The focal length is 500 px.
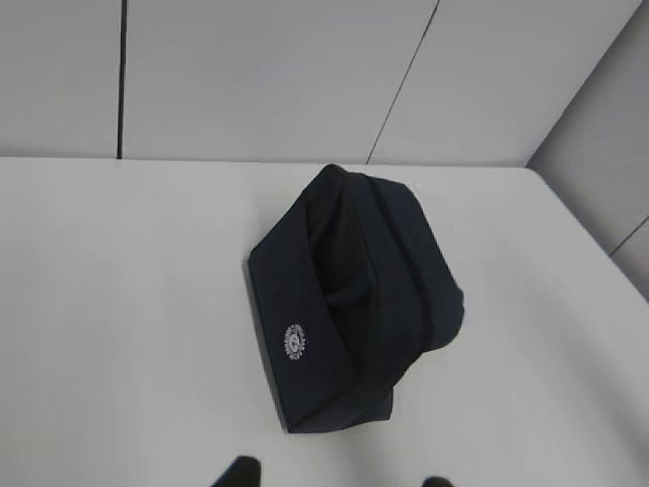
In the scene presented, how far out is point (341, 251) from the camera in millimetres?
415

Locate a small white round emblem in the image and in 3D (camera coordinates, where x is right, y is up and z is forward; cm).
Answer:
[296,342], at (-2.7, -9.7, 42.9)

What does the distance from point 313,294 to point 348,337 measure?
0.05 metres

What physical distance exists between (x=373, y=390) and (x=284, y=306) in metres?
0.11

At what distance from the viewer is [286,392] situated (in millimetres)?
425

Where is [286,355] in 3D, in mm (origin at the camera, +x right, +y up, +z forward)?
(-36, -110, 435)

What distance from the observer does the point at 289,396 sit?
0.42 m

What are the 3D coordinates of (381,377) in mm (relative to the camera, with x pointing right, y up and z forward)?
(41, -112, 378)

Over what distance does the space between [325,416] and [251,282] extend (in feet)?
0.52

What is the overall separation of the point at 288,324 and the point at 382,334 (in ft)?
0.35

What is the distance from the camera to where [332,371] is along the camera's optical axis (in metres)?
0.39

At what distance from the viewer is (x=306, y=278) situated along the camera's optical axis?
0.44 metres

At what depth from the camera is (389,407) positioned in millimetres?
440

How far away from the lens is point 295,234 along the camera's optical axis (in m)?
0.46

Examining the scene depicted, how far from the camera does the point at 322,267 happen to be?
0.43 m
